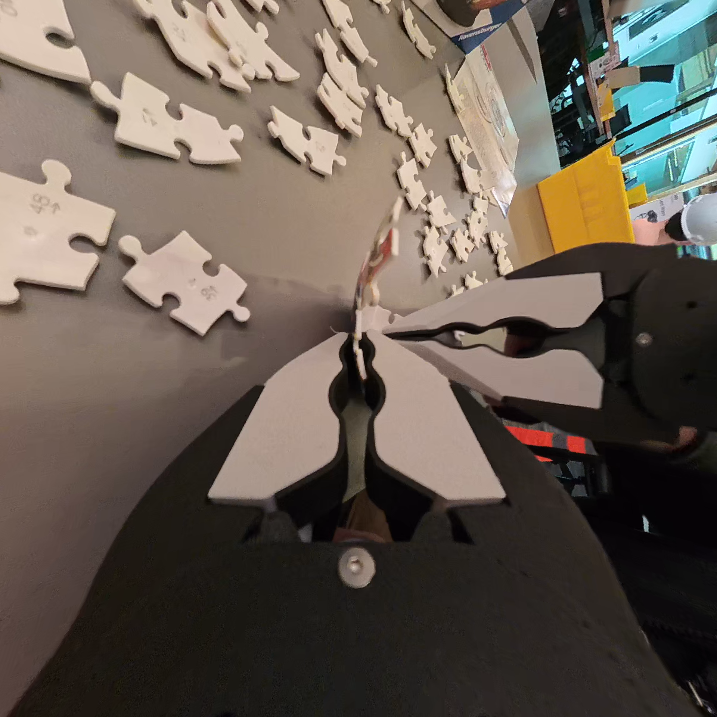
Check which of the spot at <191, 0> and the spot at <22, 85> is farther from the camera.
Answer: It would be the spot at <191, 0>.
Farther one, the spot at <328, 635> or the spot at <444, 324>?
Answer: I think the spot at <444, 324>.
The spot at <674, 143> vs the spot at <237, 77>: is the first one nearer the camera? Return a boolean.
Answer: false
